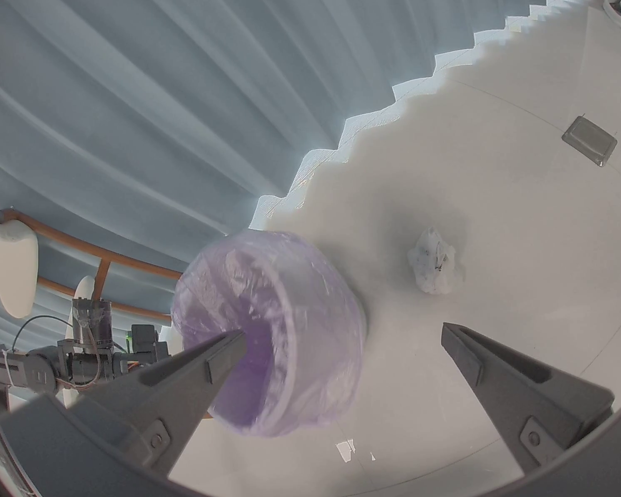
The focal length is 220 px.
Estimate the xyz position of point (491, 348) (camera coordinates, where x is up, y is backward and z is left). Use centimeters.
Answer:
(-3.8, -5.8, -6.3)

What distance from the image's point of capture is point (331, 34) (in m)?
0.369

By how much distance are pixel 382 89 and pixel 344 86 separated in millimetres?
113

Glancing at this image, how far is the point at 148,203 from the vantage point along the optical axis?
57.0 centimetres

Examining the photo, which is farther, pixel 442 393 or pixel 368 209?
pixel 368 209

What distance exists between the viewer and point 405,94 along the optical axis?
0.555 m

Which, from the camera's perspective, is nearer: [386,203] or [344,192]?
[386,203]

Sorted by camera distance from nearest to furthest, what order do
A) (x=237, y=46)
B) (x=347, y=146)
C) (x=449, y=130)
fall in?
1. (x=237, y=46)
2. (x=449, y=130)
3. (x=347, y=146)

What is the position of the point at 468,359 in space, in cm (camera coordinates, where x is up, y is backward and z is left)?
(-4.6, -6.7, -6.0)

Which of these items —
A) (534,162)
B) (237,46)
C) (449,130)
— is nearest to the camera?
(534,162)

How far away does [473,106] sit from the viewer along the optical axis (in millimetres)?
395

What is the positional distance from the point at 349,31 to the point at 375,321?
0.654m

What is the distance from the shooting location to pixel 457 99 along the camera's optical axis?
43.2cm

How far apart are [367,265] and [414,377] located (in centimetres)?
24.3

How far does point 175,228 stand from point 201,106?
39.3cm

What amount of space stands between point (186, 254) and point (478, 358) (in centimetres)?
79.7

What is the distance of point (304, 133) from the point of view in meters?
0.594

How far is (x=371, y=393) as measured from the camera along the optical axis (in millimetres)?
367

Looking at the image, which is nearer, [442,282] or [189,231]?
[442,282]

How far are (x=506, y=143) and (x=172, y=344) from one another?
1407 millimetres

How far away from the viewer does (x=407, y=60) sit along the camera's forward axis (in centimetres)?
45.3

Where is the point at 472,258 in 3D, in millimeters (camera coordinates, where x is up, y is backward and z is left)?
(-24, -328, -294)

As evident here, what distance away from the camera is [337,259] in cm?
51.7
